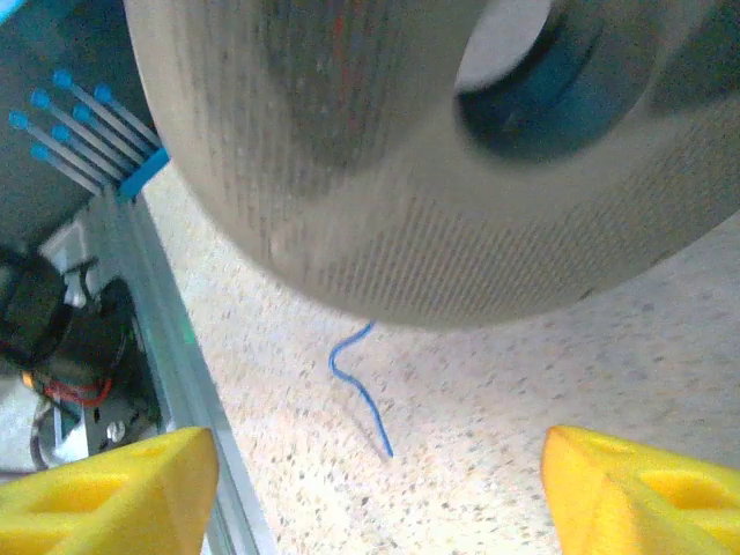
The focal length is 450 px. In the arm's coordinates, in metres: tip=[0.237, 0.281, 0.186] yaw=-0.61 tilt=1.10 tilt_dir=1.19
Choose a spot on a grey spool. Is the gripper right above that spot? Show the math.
Grey spool: pixel (315, 127)
Spot straight below the gripper: (524, 525)
Gap right in the picture: about -0.002 m
Gap up in the picture: about 0.068 m
Picture right, in the arm's axes = (cos(yaw), sin(yaw)) = (cos(-0.61), sin(-0.61)) = (0.820, -0.573)
Picture up, in the arm's axes = (-sin(yaw), cos(yaw)) = (0.573, 0.820)
Move = gap right * picture right + gap up * picture up = -0.002 * (0.820, -0.573) + 0.068 * (0.573, 0.820) = (0.037, 0.057) m
New position = tip + move = (0.237, 0.281) + (0.037, 0.057) = (0.274, 0.338) m
Length of the move = sqrt(0.037^2 + 0.057^2) = 0.068 m
Lined up (within 0.02 m)? 0.068 >= 0.02, so no
